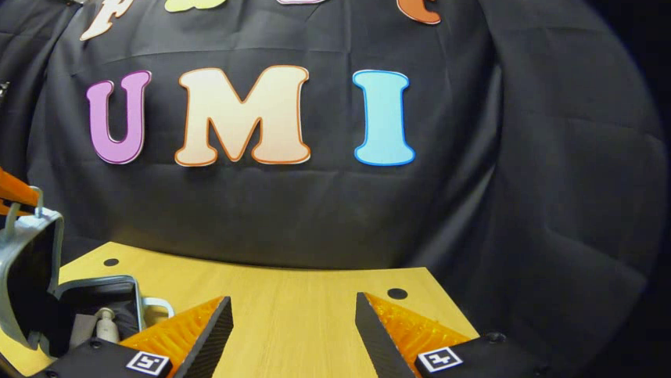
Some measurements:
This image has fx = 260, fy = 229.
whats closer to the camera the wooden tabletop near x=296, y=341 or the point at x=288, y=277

wooden tabletop near x=296, y=341

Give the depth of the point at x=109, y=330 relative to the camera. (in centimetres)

25.0

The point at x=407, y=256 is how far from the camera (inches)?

30.9

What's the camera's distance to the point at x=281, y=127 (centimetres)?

64.3

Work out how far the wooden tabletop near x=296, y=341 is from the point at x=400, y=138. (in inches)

25.1

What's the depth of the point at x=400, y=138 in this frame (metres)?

0.691

